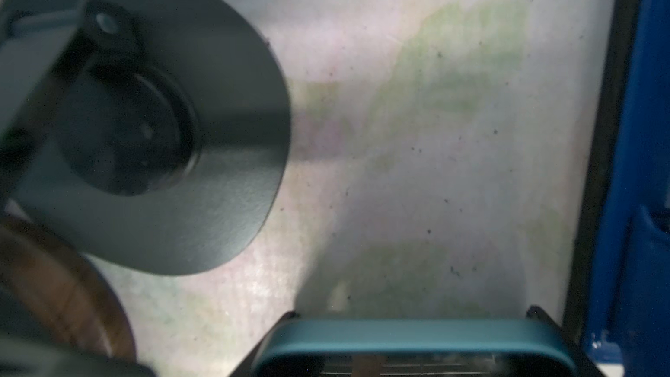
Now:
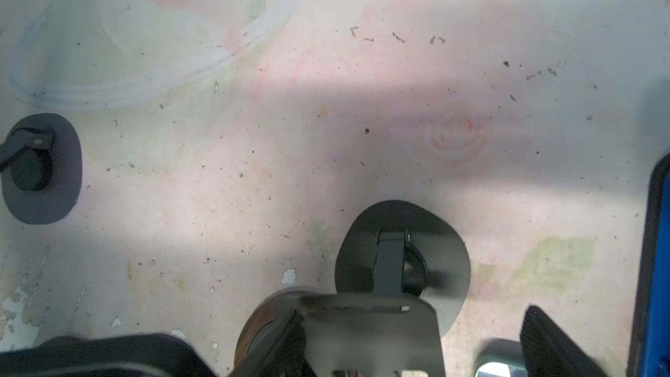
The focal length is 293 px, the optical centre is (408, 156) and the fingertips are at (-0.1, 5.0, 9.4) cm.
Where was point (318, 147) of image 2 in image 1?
out of view
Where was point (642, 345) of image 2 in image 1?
[603, 187]
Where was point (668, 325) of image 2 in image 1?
[652, 144]
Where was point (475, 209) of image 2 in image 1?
out of view
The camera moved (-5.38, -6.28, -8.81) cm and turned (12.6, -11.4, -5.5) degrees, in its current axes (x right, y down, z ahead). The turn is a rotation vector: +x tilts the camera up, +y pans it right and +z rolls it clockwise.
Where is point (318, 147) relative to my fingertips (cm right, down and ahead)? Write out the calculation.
Match in image 1: out of view, so can't triangulate
Depth ≈ 19.8 cm
Right of the camera = (x - centre x) × depth / focal length = (318 - 408) × 19.8 / 293 = -6.1 cm
Down from the camera = (y - centre y) × depth / focal length = (147 - 156) × 19.8 / 293 = -0.6 cm
From the fingertips = (right, down, depth) - fingertips = (-6.1, -0.6, 19.8) - (-0.1, 5.0, 9.4) = (-6.0, -5.6, 10.4) cm
Between the fingers? no
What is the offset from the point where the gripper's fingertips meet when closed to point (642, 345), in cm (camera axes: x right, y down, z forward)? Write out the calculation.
Match in image 1: (603, 187)
Lens distortion: small
Corrected for the turn = (603, 187) rotated by (-12.6, 11.4, 5.5) degrees = (710, 295)
Parallax in x = 710 - 642 = 68 px
Pixels from centre = 710 - 408 = 302 px
Depth = (focal length × move right - pixels from centre × move ahead) / parallax = (293 × (-5.38) - 302 × (-8.81)) / 68 = (-1576.34 - (-2660.62)) / 68 = 1084.28 / 68 = 15.9 cm
Right of the camera ≈ 12.7 cm
Down from the camera ≈ 9.6 cm
From the fingertips = (right, down, depth) - fingertips = (12.7, 9.6, 15.9) - (-0.1, 5.0, 9.4) = (12.8, 4.6, 6.5) cm
Between the fingers? no
